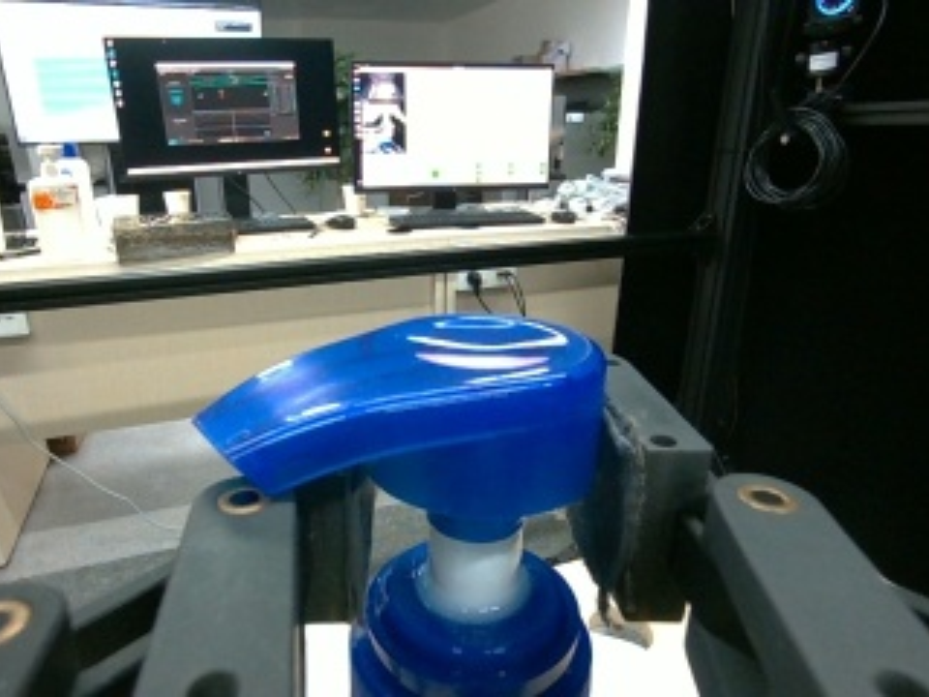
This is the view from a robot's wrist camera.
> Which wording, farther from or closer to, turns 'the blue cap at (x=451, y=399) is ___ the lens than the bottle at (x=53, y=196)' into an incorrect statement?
Farther from
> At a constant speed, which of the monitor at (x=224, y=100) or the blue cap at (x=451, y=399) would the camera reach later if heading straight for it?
The monitor
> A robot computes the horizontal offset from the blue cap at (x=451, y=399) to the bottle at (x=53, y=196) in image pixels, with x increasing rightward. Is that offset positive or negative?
Negative
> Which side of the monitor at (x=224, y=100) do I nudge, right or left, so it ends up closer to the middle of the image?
Left
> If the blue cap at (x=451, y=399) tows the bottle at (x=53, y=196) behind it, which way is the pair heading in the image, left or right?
Right
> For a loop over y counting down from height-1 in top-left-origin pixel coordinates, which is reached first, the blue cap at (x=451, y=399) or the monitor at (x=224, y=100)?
The blue cap
